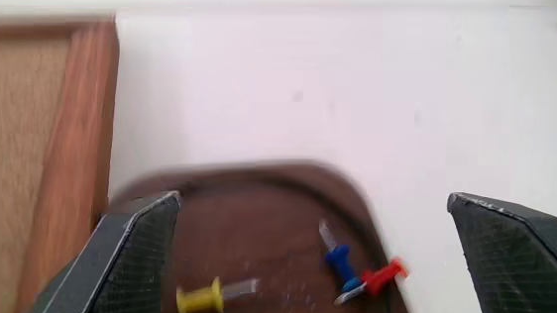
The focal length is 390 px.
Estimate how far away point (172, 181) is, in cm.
14.7
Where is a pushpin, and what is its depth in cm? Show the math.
Pixel: (206, 299)
Edge pixels: (176, 302), (257, 288)
Size in pixels = sqrt((257 - 176)^2 + (302 - 288)^2) = 82 px
Physical size ≈ 2.6 cm
Depth = focal length * physical size / size in pixels = 390 * 2.6 / 82 = 12.4 cm
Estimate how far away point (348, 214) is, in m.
0.149
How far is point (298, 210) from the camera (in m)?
0.145
